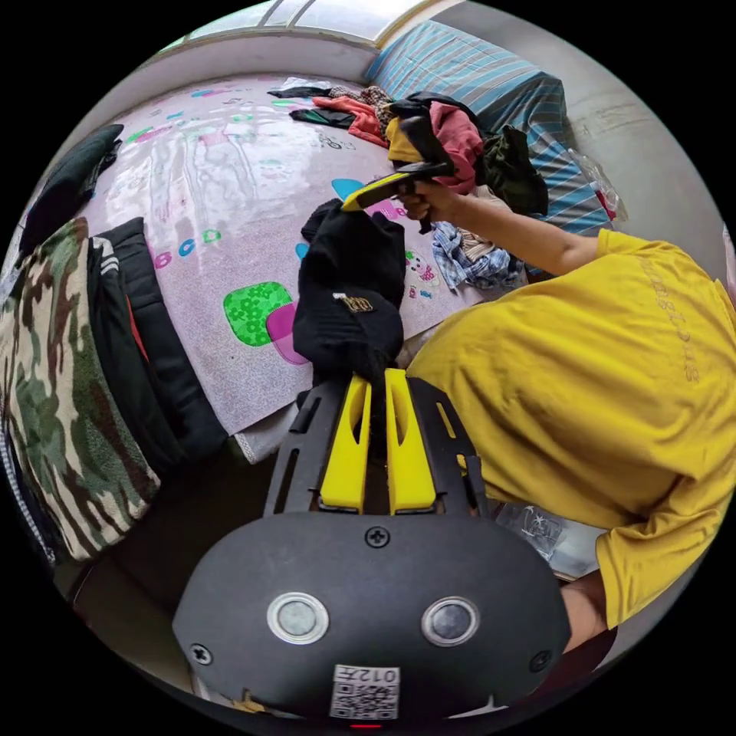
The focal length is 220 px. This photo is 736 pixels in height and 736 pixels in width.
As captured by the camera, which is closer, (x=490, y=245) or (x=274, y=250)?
(x=274, y=250)

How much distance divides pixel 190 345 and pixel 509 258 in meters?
0.979

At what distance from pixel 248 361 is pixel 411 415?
13.30 inches

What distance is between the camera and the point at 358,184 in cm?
51.0

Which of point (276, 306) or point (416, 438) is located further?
point (276, 306)

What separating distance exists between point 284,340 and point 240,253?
0.694 ft

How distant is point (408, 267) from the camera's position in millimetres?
547

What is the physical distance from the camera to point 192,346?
298 mm

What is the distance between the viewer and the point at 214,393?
1.014ft

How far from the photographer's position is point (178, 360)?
10.90 inches

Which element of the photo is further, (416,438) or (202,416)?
(202,416)

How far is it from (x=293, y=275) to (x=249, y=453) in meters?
0.350

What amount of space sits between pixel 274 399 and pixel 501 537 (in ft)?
1.218

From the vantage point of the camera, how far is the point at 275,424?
355 mm

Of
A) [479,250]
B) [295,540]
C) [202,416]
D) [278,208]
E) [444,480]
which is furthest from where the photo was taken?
[479,250]

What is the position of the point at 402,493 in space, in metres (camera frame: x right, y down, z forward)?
(0.011, 0.039, 0.064)

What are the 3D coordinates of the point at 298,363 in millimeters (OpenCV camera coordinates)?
(-131, -19, 379)

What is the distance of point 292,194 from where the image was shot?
413 millimetres

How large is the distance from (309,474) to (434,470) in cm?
4.4

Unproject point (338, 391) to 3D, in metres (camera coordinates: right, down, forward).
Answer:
(-0.016, 0.008, 0.104)

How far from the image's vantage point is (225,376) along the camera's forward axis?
318mm

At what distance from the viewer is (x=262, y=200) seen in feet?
1.222

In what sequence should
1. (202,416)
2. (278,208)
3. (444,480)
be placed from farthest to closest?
(278,208), (202,416), (444,480)
